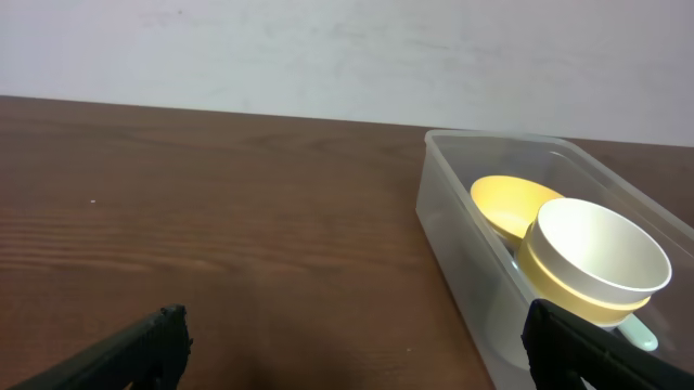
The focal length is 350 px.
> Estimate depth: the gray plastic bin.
around 9.6 inches
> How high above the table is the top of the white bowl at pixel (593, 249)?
around 4.9 inches
